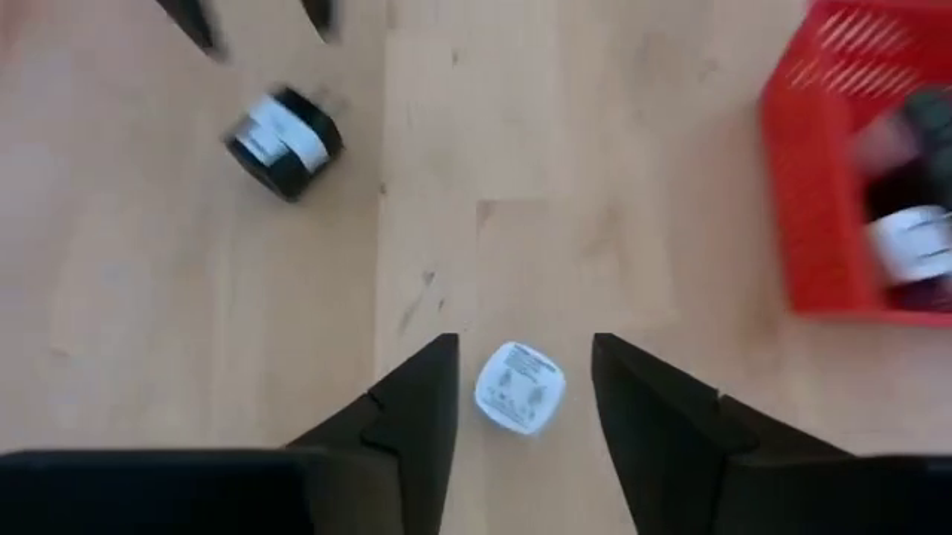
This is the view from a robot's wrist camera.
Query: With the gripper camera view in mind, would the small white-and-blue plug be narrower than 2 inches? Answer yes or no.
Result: Yes
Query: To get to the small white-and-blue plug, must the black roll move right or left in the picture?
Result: Right
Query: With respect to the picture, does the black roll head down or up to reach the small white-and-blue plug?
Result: Down
